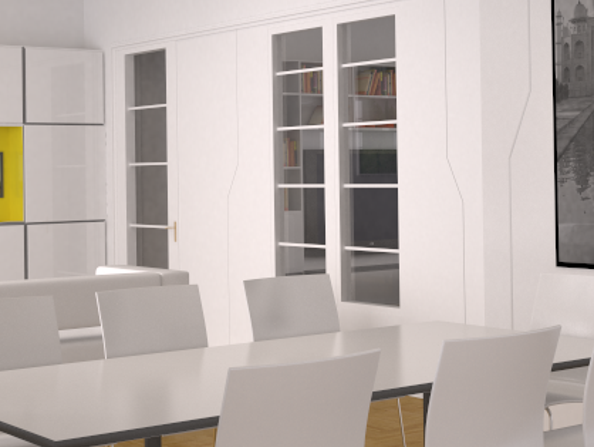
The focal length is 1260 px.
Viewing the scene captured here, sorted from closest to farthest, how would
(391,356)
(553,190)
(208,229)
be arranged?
(391,356) → (553,190) → (208,229)

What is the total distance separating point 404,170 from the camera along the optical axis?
25.6ft

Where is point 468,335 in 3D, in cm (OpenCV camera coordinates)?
(70, 45, 514)

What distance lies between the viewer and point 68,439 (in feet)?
10.8

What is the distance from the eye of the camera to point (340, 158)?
8351mm

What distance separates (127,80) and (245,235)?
7.22ft

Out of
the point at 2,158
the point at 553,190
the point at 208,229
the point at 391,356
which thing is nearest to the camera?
the point at 391,356

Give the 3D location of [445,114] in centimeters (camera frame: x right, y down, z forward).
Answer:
(89, -65, 748)

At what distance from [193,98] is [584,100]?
414 centimetres

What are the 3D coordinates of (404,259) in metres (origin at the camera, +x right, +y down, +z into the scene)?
(0.67, 0.22, 7.84)

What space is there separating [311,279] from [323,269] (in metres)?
2.83

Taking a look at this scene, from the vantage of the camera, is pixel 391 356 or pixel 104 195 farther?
pixel 104 195

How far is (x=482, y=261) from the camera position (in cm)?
728

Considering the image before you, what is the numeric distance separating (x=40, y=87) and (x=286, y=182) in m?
2.84

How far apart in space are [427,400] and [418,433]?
78.3 inches

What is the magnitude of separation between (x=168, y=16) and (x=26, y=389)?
6.40 m

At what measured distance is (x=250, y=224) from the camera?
30.3 ft

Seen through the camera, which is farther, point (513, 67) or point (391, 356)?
point (513, 67)

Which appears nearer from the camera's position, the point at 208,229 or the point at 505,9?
the point at 505,9

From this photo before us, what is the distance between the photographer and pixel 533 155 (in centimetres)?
669

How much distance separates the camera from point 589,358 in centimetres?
447

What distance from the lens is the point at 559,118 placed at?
6.51 meters

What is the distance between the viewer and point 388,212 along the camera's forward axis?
8017 millimetres
